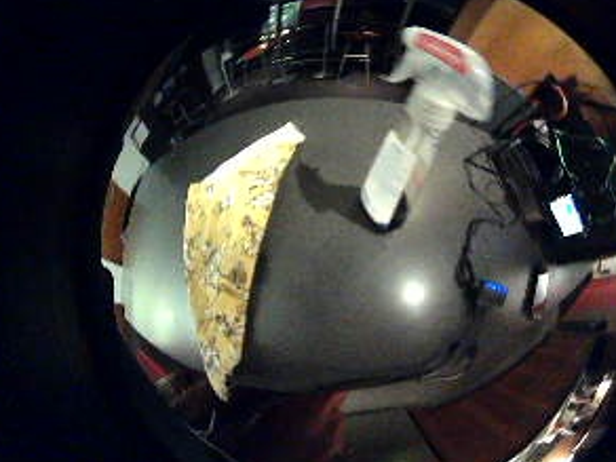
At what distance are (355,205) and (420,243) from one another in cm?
12.2

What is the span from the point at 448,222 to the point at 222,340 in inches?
15.75

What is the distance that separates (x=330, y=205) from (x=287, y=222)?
0.238 feet

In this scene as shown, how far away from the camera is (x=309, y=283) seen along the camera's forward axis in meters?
0.224

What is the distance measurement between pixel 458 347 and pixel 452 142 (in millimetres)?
457

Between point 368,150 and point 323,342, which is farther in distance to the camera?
point 368,150

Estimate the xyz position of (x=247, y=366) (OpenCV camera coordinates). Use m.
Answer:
(-0.111, 0.210, 0.199)

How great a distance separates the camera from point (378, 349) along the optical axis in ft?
0.564

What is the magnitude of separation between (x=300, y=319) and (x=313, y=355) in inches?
2.24

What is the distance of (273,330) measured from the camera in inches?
8.35

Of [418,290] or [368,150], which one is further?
[368,150]

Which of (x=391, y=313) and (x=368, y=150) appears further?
(x=368, y=150)

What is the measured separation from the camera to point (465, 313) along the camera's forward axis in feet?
0.496

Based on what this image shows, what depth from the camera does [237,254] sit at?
212 millimetres

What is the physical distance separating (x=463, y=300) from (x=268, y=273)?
1.037 ft

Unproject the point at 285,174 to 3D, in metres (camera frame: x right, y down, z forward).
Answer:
(-0.044, -0.107, 0.298)

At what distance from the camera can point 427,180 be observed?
239mm

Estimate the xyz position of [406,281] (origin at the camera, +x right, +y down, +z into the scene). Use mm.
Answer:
(139, 73, 194)

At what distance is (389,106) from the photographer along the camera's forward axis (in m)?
0.334

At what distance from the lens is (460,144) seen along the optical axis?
252 mm

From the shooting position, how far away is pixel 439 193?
226 millimetres
